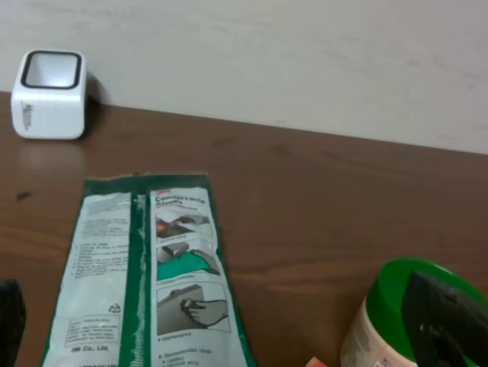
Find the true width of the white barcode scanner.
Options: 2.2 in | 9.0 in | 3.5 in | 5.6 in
3.5 in

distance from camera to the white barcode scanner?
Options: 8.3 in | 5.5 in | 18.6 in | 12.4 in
18.6 in

